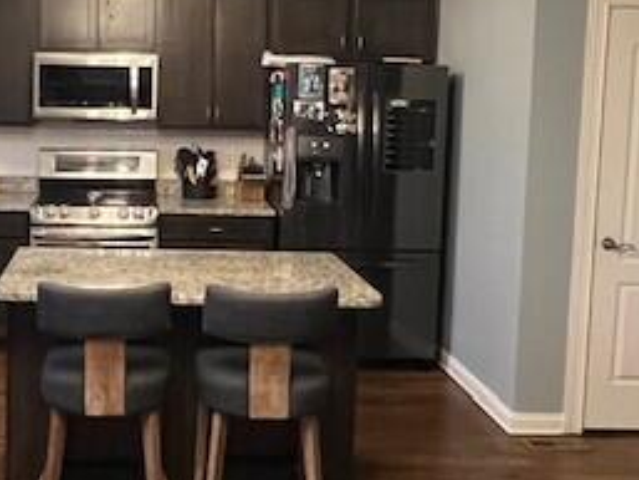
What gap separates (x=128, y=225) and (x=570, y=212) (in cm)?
248

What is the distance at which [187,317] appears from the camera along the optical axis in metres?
4.31

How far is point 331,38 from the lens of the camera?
7.03 m

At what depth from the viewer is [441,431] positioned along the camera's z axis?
5524 mm

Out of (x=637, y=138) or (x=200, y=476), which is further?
(x=637, y=138)

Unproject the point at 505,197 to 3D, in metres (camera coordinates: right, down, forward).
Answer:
(0.89, -0.21, 5.74)

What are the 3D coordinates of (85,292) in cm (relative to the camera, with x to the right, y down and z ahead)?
(-77, 17, 371)

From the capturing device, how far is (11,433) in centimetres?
425

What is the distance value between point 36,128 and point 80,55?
25.0 inches

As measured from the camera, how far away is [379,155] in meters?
6.54

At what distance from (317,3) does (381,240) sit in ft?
5.03

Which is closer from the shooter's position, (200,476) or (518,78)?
(200,476)

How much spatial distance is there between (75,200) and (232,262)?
2488mm

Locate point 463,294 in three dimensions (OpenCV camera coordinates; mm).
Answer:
(770, 296, 6408)

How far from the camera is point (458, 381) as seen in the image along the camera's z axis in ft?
21.0

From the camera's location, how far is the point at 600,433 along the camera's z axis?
5670mm

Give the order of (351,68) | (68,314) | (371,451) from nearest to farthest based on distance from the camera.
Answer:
(68,314), (371,451), (351,68)

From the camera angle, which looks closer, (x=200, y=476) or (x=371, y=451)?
(x=200, y=476)

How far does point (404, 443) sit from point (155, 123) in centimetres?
272

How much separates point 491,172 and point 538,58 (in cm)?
80

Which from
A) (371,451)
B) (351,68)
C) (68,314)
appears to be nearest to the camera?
(68,314)

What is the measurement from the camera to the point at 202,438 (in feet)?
13.6

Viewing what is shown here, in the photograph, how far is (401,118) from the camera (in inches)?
257
